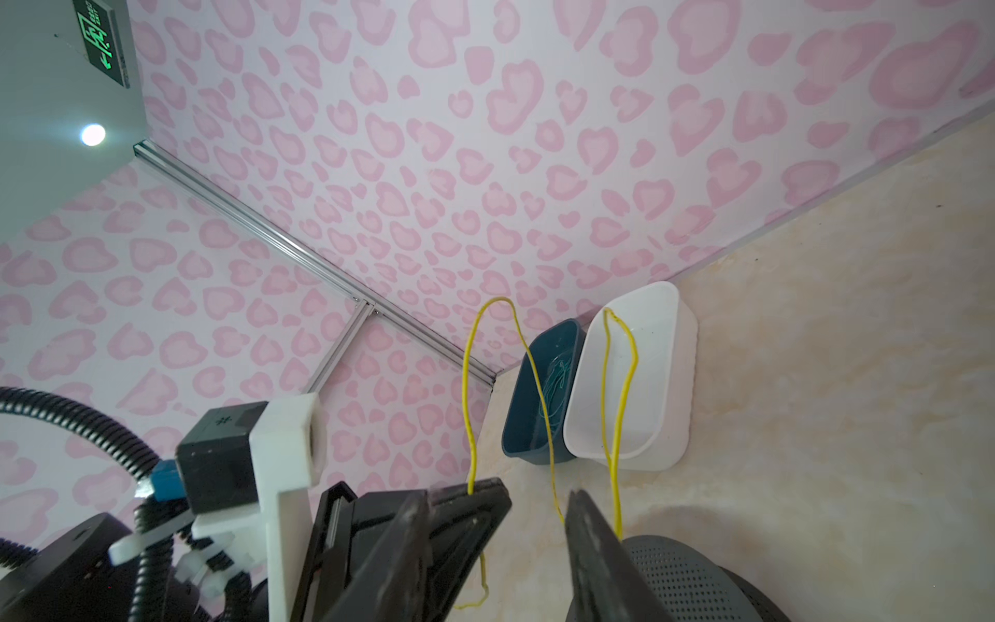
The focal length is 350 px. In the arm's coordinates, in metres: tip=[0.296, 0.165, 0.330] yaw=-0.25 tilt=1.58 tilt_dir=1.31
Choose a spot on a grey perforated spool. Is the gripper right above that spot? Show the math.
Grey perforated spool: pixel (699, 594)
Going straight down, the gripper lands: below the image
Gap right in the image: about -0.073 m
Gap up in the image: about 0.087 m
Image right, in the arm's axes = (cos(yaw), sin(yaw)) = (cos(-0.25), sin(-0.25)) = (0.969, -0.247)
Image up, in the arm's axes = (-sin(yaw), cos(yaw)) = (0.247, 0.969)
Move = gap right * image right + gap up * image up = -0.073 * (0.969, -0.247) + 0.087 * (0.247, 0.969) = (-0.049, 0.102) m
New position = tip + move = (0.296, 0.165) + (-0.049, 0.102) = (0.247, 0.267) m
Distance to move = sqrt((-0.049)^2 + 0.102^2) = 0.113 m
Lined up (within 0.02 m)? 0.113 >= 0.02, so no
